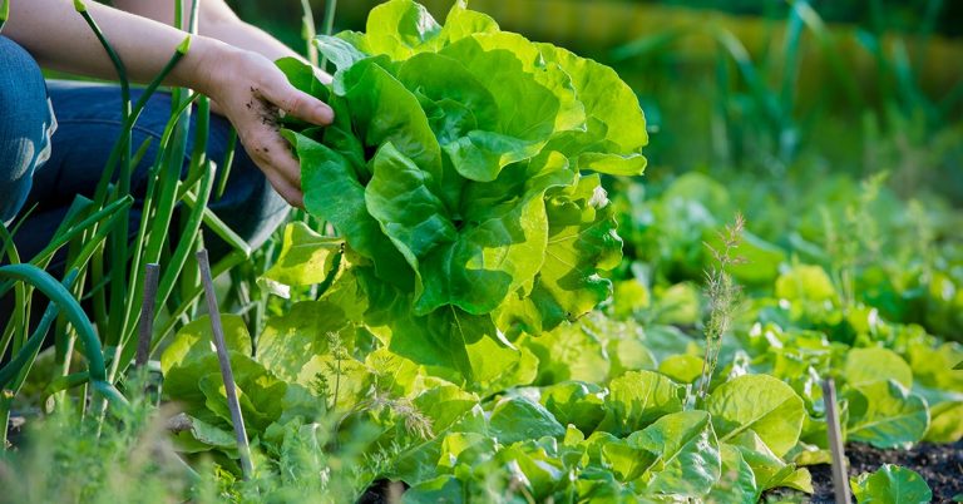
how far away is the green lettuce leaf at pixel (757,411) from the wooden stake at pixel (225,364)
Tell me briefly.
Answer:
Somewhere around 60 centimeters.
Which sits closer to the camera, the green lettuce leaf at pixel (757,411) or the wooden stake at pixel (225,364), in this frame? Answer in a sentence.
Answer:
The wooden stake is in front.
